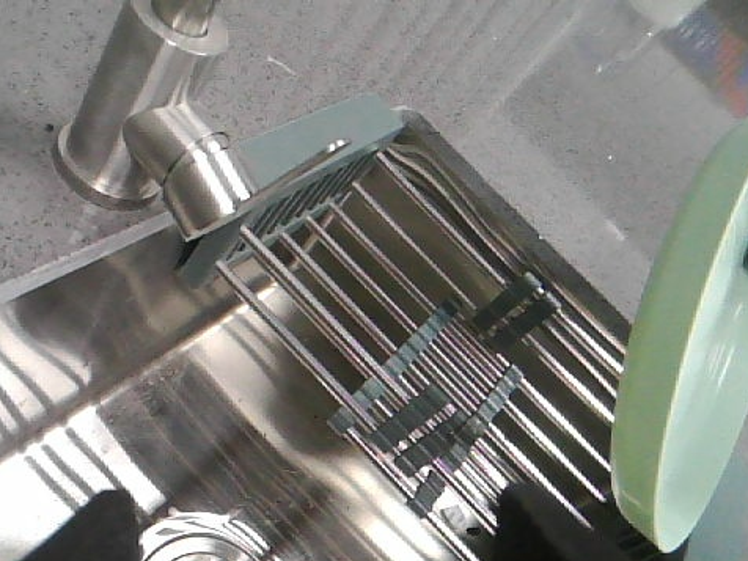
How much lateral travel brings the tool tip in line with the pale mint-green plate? Right by 114 mm
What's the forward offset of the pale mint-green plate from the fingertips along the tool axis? 129 mm
